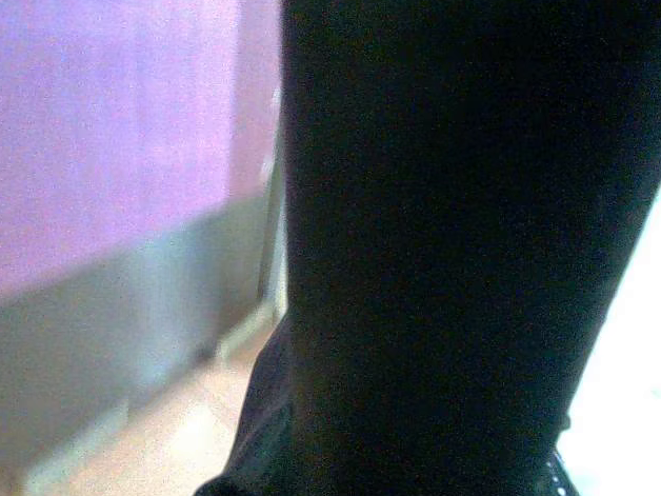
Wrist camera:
(1) How far away from the viewer does pixel column 599, row 244 sit (mm)? Answer in JSON.
Solution: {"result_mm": 68}
(2) Along the viewing direction, how far away is pixel column 38, row 218 (mm)? Answer in JSON.
Solution: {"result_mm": 452}
(3) How far off is pixel column 211, row 92 from pixel column 599, row 244 (mm)? Answer in JSON.
Solution: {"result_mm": 584}
(4) camera to pixel column 83, row 63 distance pls
Report lengths in mm. Answer in JSON.
Solution: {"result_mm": 415}
(5) Pixel column 211, row 92 and pixel column 98, row 180: which one is nearer to the camera? Answer in JSON.
Solution: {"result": "pixel column 98, row 180"}
